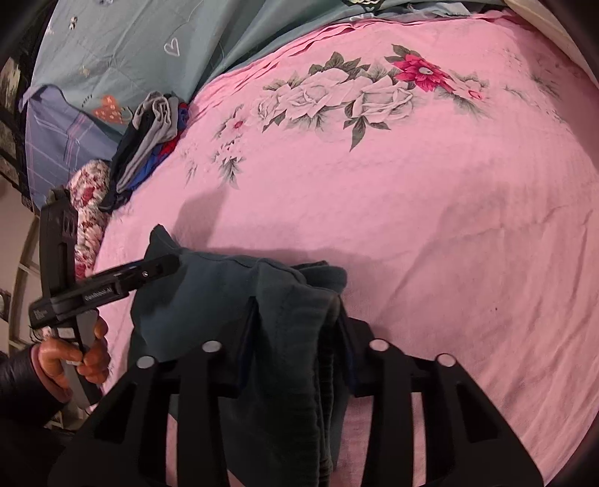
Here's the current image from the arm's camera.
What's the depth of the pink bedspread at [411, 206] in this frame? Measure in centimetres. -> 13.4 centimetres
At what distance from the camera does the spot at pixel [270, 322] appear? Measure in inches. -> 3.9 inches
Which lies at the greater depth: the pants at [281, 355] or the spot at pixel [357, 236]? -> the spot at pixel [357, 236]
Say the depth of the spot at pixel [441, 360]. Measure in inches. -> 2.4 inches
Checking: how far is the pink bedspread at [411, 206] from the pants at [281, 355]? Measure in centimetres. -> 11.7 centimetres
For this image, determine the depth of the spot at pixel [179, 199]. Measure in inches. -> 12.0 inches
